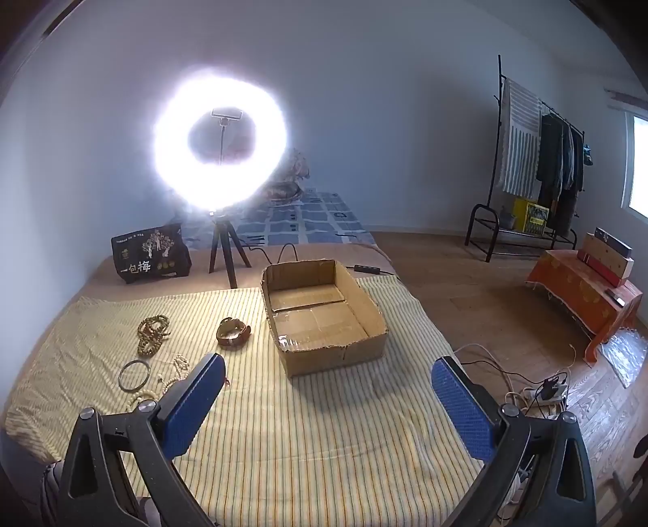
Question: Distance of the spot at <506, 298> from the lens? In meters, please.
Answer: 1.172m

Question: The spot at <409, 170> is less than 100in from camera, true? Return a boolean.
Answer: true

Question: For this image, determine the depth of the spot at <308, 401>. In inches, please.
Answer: 12.8in

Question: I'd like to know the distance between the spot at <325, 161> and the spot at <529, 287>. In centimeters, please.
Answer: 171.3cm

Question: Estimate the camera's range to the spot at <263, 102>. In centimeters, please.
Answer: 42.4cm

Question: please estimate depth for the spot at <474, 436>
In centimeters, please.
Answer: 6.2cm

